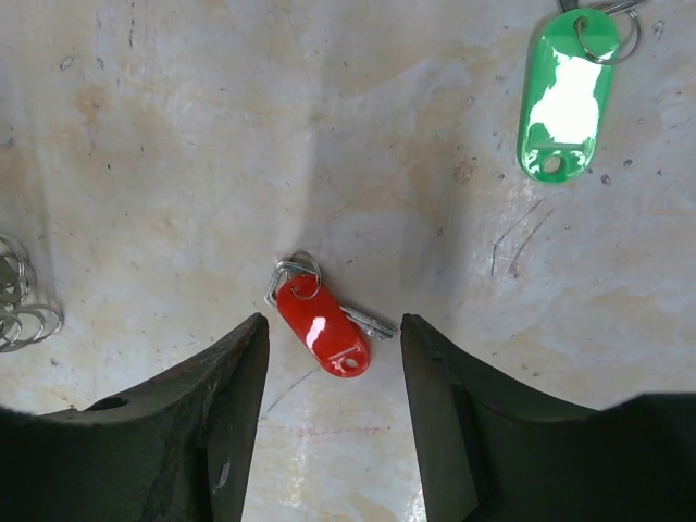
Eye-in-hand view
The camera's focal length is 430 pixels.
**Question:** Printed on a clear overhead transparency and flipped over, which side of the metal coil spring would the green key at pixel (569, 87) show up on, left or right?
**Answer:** left

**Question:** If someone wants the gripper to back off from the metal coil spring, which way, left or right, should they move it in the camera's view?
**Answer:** right

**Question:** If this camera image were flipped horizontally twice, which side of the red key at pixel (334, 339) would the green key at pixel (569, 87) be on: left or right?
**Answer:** right

